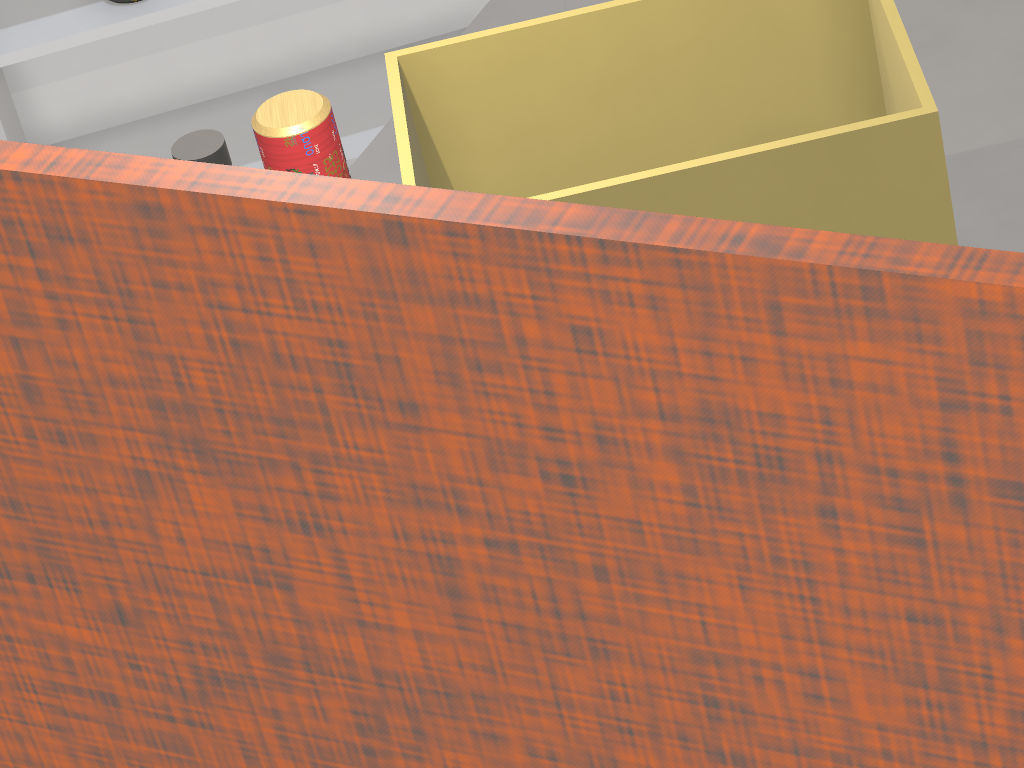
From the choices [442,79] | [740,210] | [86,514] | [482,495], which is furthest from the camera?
[442,79]

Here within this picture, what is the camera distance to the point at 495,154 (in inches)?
79.48

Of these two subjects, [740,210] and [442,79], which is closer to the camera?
[740,210]

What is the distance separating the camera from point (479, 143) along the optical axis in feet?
6.604

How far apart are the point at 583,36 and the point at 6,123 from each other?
5.441ft

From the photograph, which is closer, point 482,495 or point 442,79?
point 482,495

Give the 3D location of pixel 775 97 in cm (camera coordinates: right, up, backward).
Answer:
(16.2, 17.7, -201.5)

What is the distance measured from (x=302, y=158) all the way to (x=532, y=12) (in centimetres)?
37.1

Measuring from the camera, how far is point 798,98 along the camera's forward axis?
6.618 feet

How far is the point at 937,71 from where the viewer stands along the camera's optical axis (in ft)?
7.372

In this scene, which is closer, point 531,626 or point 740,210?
point 531,626

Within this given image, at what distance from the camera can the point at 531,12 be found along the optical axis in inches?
95.40

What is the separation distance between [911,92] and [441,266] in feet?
2.054

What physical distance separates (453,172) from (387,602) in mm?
625

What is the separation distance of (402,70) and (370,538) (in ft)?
2.018

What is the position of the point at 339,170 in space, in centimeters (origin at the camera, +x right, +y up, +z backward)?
(-11.2, 13.9, -213.1)

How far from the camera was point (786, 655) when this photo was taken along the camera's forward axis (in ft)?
4.412

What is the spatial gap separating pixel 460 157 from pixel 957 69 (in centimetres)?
41.4

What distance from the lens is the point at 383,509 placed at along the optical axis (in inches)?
55.22

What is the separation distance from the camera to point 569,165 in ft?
6.656

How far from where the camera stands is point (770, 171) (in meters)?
1.817

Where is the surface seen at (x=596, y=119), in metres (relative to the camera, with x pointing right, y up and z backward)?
(0.052, 0.163, -2.011)

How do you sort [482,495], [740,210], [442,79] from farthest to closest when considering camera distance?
[442,79], [740,210], [482,495]
